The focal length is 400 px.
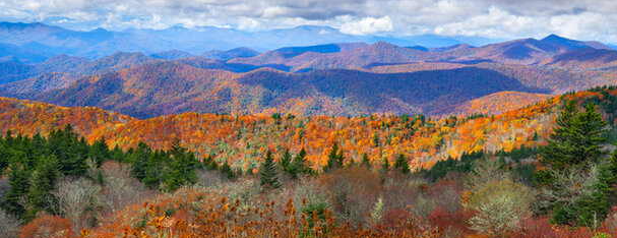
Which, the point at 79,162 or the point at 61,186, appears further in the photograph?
the point at 79,162

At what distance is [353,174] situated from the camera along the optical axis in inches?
1841

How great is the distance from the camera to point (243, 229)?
4.19 metres

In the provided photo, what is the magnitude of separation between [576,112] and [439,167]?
118ft

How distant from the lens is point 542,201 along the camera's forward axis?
1261 inches

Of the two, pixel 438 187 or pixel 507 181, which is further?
pixel 438 187

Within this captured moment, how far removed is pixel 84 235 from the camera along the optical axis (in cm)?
341

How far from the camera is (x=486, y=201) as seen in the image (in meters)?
27.8

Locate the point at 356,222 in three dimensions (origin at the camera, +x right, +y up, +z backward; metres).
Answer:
(3.11, -6.80, -26.36)

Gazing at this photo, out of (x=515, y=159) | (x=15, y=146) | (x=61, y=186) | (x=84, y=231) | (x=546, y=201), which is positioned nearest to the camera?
(x=84, y=231)

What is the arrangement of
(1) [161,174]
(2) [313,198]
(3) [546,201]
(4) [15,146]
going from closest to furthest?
(2) [313,198] → (3) [546,201] → (1) [161,174] → (4) [15,146]

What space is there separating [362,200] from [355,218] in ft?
13.4

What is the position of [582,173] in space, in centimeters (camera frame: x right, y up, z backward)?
(2075, -417, -3112)

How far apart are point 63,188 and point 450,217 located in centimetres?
3470

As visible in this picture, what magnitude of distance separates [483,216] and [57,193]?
37765mm

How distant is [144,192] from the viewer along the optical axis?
4458 cm

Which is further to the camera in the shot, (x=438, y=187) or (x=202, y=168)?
(x=202, y=168)

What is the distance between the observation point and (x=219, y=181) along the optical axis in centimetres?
4476

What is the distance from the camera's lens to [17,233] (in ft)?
112

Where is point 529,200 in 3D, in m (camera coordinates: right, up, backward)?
(16.85, -6.31, -31.25)

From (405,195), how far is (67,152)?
44.0m

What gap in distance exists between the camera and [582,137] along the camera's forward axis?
31795mm

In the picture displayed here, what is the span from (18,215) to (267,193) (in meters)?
27.2
